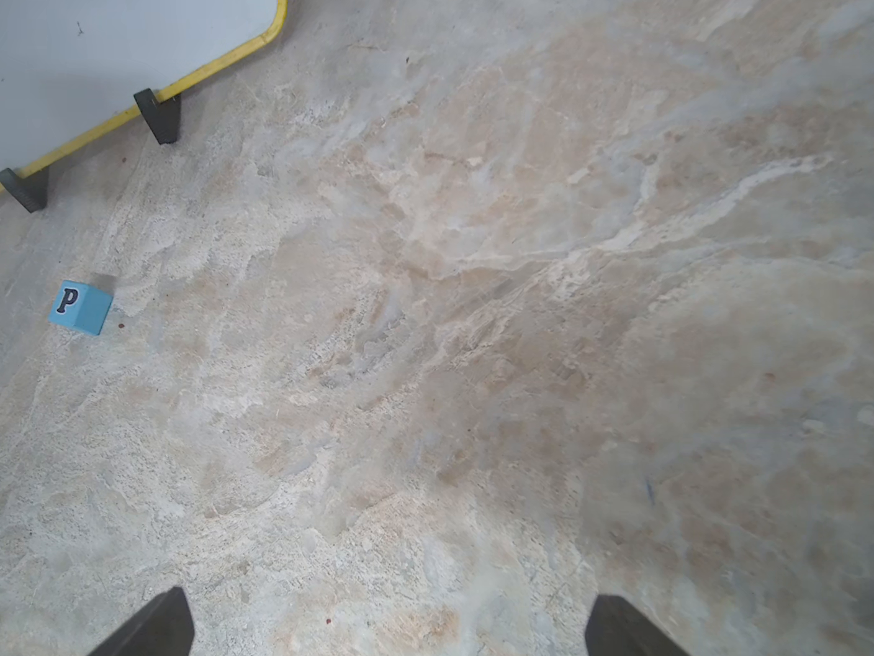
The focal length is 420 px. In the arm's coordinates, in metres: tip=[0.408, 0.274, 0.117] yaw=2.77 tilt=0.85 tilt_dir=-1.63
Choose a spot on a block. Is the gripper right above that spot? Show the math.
Block: at (84, 304)
Going straight down, the gripper lands at: (460, 572)
Offset right in the image: about -0.249 m
Offset up in the image: about 0.152 m
Image right, in the arm's axes = (cos(yaw), sin(yaw)) = (cos(2.77), sin(2.77)) = (-0.932, 0.363)
Image up, in the arm's axes = (-sin(yaw), cos(yaw)) = (-0.363, -0.932)
Move = offset right * image right + offset up * image up = -0.249 * (-0.932, 0.363) + 0.152 * (-0.363, -0.932) = (0.177, -0.232) m
Goal = tip + move = (0.408, 0.274) + (0.177, -0.232) = (0.585, 0.042) m
Length of the move = sqrt(0.177^2 + (-0.232)^2) = 0.292 m
Lined up (within 0.02 m)? 0.292 >= 0.02, so no
